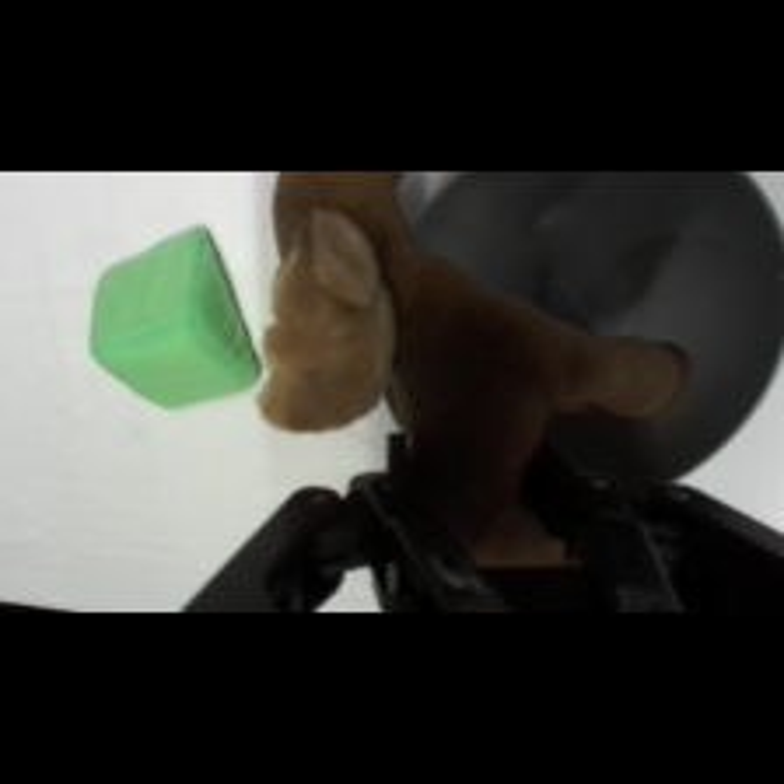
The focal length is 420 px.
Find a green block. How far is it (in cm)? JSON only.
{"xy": [169, 320], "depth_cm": 22.9}
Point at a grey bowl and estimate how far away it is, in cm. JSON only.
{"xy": [701, 299], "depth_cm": 20.4}
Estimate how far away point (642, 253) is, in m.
0.214
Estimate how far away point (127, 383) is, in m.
0.254
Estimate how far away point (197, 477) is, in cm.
32.1
